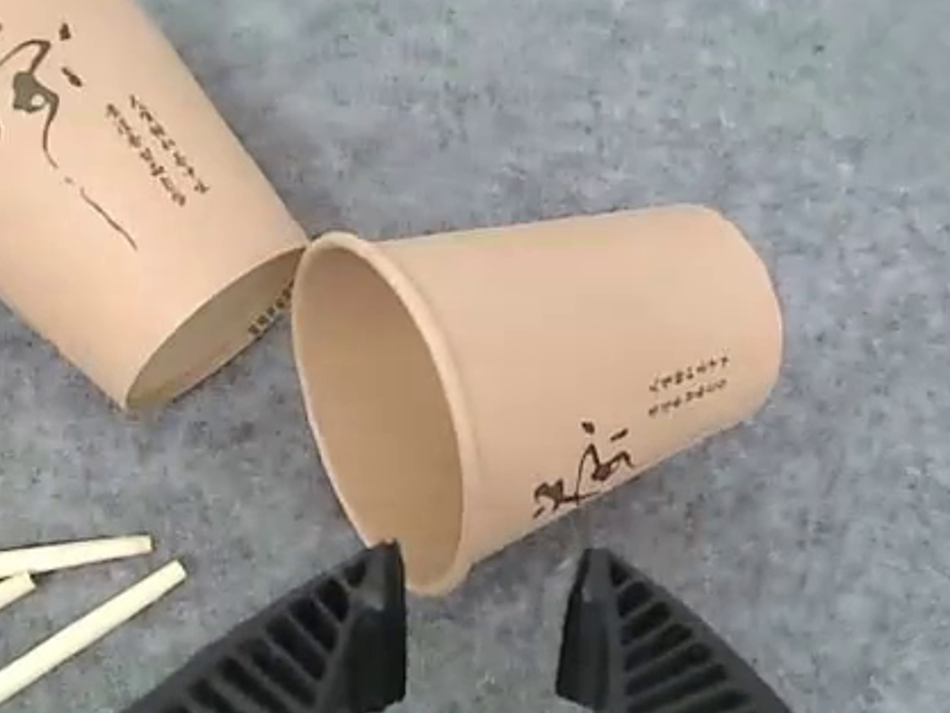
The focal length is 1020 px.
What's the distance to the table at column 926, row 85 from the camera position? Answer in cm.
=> 31.6 centimetres.
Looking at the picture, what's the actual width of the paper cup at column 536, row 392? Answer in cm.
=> 5.7 centimetres.
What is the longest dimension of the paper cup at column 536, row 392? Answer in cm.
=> 10.2 centimetres.
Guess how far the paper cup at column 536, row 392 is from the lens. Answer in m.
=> 0.179 metres.
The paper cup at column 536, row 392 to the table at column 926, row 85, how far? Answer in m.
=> 0.209 metres.
